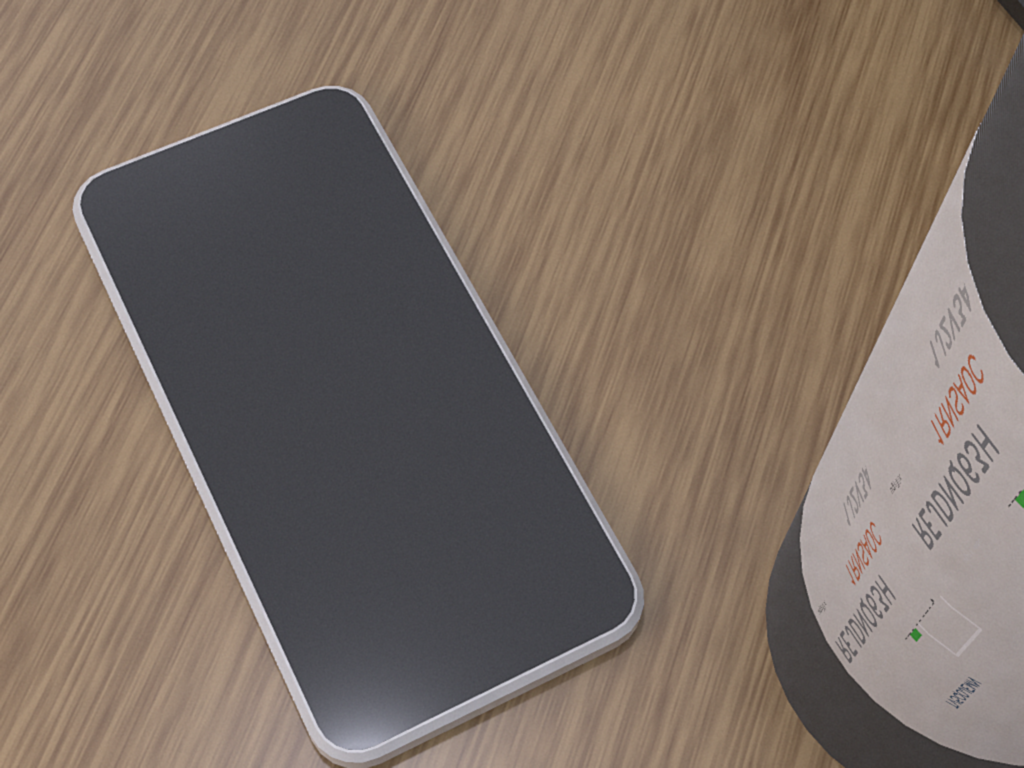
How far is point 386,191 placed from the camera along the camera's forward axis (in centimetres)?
36.9

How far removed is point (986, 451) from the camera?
207mm

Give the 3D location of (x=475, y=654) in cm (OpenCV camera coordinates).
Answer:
(-0.7, 5.4, 32.1)

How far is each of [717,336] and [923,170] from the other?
69 mm

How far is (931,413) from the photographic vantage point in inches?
8.59

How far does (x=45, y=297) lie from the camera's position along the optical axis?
364mm

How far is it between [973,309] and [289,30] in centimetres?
24.3

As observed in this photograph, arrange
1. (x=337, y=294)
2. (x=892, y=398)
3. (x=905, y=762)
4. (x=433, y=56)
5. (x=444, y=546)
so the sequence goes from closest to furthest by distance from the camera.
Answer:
(x=892, y=398), (x=905, y=762), (x=444, y=546), (x=337, y=294), (x=433, y=56)

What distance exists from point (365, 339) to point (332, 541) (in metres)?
0.047

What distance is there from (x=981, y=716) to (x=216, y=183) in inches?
8.03

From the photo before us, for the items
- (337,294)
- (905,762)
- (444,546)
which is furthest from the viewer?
(337,294)

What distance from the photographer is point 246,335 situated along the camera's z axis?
35.2cm

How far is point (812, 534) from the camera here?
0.945 feet

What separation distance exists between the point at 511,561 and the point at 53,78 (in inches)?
6.60

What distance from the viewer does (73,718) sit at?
32.2 centimetres

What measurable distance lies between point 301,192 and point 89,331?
0.186ft

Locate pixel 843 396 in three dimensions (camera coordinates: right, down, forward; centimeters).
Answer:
(7.3, 0.3, 35.8)

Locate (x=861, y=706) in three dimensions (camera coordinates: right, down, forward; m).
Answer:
(0.063, 0.058, 0.293)

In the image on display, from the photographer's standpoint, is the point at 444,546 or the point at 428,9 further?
the point at 428,9

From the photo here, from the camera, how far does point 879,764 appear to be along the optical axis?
0.307m

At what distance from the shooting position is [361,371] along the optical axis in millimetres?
348

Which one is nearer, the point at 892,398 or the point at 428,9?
the point at 892,398

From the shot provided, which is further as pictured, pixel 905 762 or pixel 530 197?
pixel 530 197
